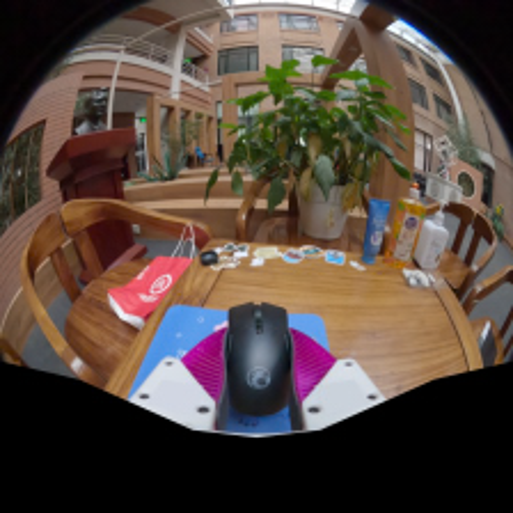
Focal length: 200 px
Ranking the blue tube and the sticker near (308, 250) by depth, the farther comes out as the sticker.
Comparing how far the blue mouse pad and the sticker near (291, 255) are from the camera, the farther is the sticker.
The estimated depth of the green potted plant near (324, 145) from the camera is 732 mm.
